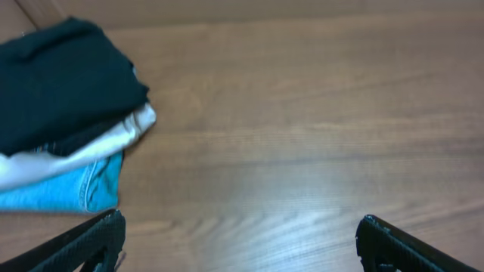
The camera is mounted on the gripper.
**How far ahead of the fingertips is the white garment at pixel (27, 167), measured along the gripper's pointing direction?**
8.6 inches

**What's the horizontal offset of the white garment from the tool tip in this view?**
12.0 inches left

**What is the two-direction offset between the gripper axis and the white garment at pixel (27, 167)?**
12.0 inches left and 4.7 inches down

